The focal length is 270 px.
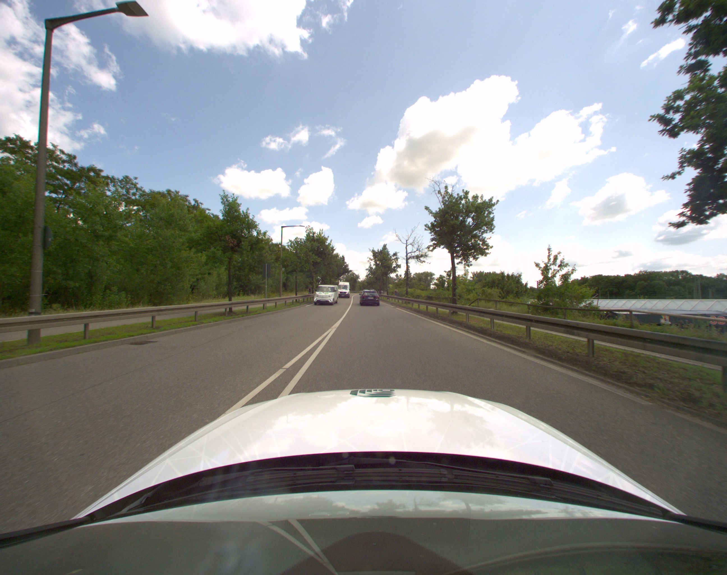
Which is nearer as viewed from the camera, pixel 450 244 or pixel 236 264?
pixel 450 244

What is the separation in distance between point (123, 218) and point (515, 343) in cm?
1727

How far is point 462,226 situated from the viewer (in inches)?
581

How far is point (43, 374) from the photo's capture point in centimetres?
511

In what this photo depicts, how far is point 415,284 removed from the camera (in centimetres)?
5732

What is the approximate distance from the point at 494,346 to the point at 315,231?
35467 mm

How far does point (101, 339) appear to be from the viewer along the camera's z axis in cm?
750

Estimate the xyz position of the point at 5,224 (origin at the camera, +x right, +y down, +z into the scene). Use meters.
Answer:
(-13.50, -2.24, 10.10)

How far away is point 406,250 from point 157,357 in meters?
23.5

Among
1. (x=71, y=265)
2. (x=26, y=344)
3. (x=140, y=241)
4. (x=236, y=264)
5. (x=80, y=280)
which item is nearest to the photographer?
(x=26, y=344)

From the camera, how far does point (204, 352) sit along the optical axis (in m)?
6.66

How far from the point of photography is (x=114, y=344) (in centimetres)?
748

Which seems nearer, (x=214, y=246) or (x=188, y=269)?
(x=214, y=246)

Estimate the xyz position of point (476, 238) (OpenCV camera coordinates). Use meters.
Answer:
(5.81, -2.52, 14.59)

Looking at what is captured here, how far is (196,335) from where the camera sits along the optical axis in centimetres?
904

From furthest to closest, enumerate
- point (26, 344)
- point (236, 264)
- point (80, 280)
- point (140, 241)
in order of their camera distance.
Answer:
point (236, 264) > point (140, 241) > point (80, 280) > point (26, 344)

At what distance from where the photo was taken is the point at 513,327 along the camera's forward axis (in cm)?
1015

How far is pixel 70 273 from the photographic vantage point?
13.0m

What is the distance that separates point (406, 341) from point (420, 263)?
17.6 meters

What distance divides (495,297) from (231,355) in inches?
670

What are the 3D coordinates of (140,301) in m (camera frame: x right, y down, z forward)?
(-13.75, 0.94, 16.41)

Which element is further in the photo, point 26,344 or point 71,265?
point 71,265

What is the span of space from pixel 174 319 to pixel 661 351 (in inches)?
600
